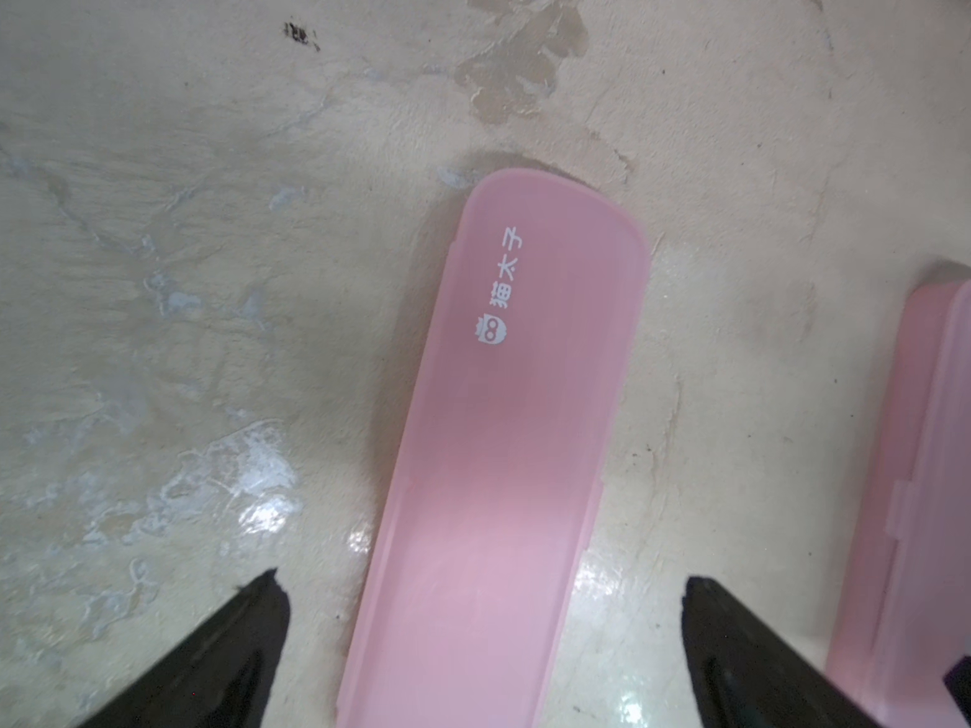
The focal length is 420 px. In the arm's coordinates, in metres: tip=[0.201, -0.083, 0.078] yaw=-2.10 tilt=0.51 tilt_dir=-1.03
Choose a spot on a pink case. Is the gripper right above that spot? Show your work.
Pink case: pixel (493, 494)
Where the gripper would land: (456, 517)
Gap right in the picture ≈ 0.013 m
Gap up in the picture ≈ 0.005 m
Picture right, in the arm's axes = (cos(yaw), sin(yaw)) = (cos(-2.10), sin(-2.10)) = (-0.505, -0.863)
Picture up, in the arm's axes = (-sin(yaw), cos(yaw)) = (0.863, -0.505)
Move = gap right × picture right + gap up × picture up = 0.013 × (-0.505, -0.863) + 0.005 × (0.863, -0.505) = (-0.002, -0.014) m
New position = tip + move = (0.201, -0.083) + (-0.002, -0.014) = (0.199, -0.097) m
Distance to move = √((-0.002)² + (-0.014)²) = 0.014 m
Lined up (within 0.02 m)? 0.014 < 0.02, so yes
